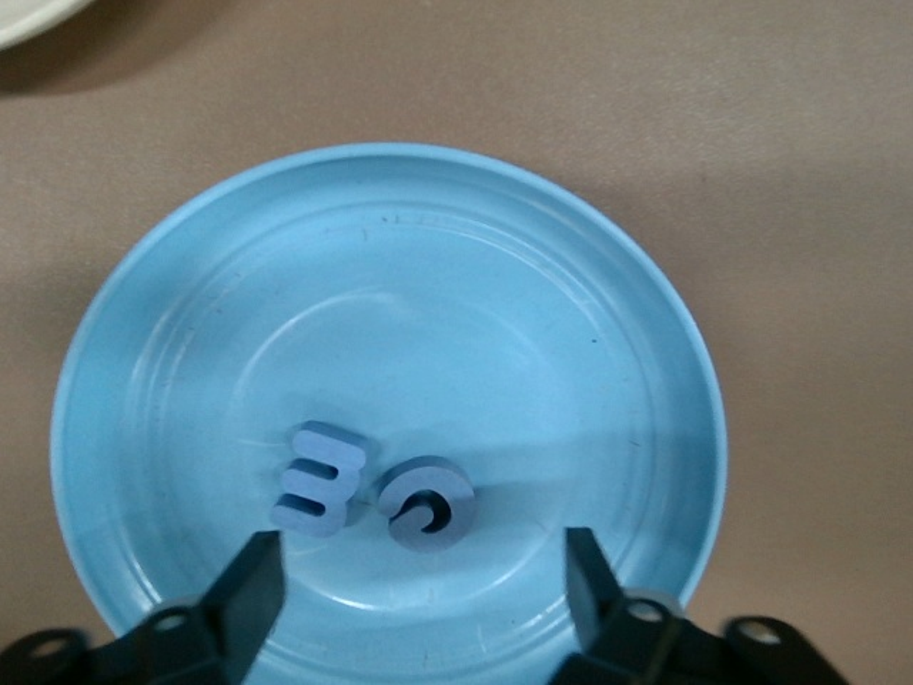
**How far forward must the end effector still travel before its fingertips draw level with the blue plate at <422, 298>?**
16 mm

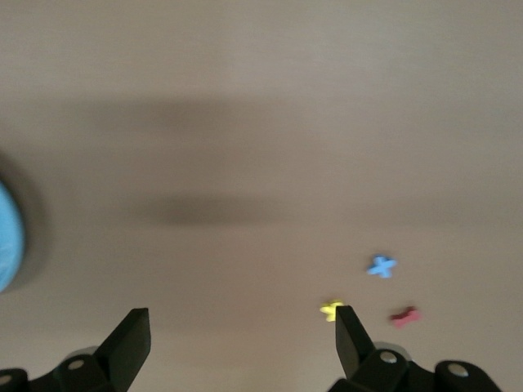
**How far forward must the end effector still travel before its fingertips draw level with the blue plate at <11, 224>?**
161 mm

